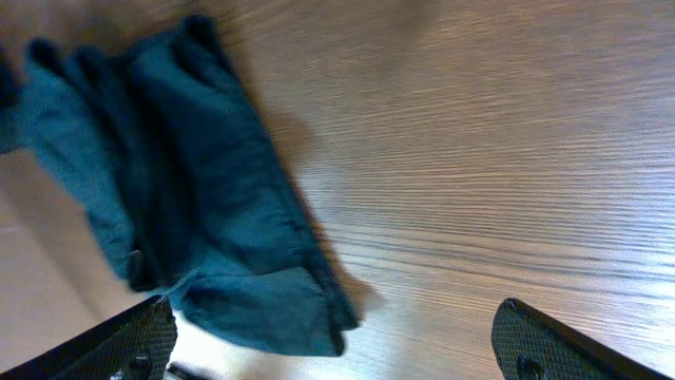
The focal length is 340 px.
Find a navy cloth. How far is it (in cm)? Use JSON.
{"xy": [141, 130], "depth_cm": 26.7}
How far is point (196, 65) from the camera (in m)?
0.237
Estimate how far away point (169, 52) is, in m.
0.238
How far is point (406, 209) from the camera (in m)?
0.212
